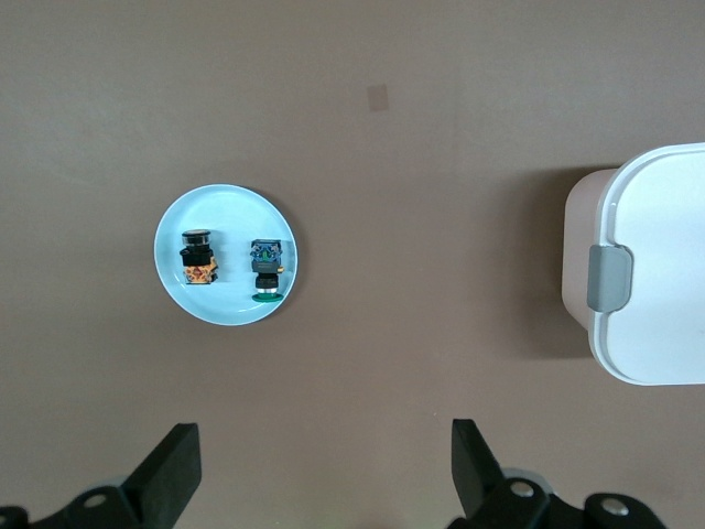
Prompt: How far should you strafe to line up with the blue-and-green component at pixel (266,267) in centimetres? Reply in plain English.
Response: That's 10.3 cm to the left.

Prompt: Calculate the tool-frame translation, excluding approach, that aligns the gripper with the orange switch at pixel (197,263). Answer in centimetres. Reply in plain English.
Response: Aligning the claw with the orange switch at pixel (197,263) in the end effector's frame takes 19.0 cm to the left and 3.6 cm up.

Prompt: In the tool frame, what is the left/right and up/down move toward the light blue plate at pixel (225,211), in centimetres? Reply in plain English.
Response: Move the gripper 15.9 cm to the left and 10.3 cm up.

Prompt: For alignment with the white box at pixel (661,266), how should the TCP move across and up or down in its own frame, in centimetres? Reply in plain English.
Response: The alignment correction needed for the white box at pixel (661,266) in the end effector's frame is 29.3 cm to the right and 4.5 cm up.

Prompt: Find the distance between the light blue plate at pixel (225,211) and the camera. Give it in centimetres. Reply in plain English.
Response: It's about 55.1 cm away.

